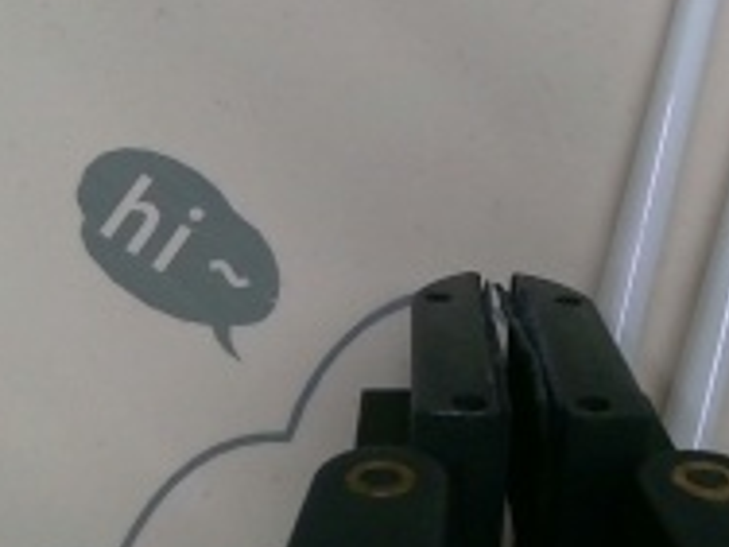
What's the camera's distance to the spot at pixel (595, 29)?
about 12.3 centimeters

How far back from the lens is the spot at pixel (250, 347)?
about 11.2 centimeters

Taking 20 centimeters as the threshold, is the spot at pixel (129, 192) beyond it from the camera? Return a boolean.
false

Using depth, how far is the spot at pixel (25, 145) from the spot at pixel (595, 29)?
about 8.2 centimeters

